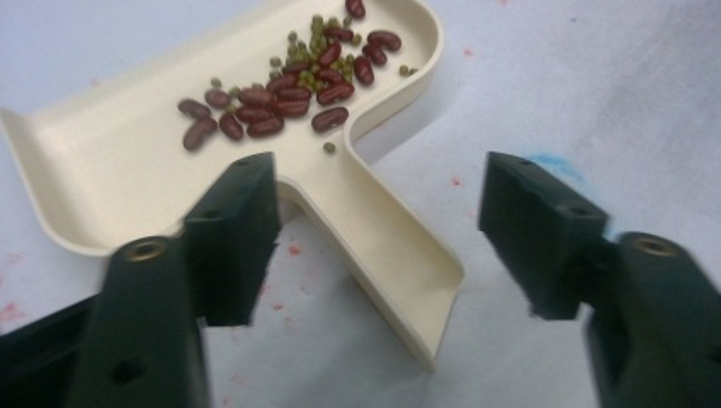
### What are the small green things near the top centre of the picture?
Small green beans, like mung beans

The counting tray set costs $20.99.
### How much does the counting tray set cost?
The counting tray set costs $20.99.

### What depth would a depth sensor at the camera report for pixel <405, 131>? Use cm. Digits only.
15.9

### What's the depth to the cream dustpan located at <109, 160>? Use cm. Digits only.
15.7

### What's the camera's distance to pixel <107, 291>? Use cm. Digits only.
6.2

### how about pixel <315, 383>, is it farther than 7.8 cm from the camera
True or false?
true

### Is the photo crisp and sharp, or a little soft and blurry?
A little soft and blurry

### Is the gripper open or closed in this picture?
Open

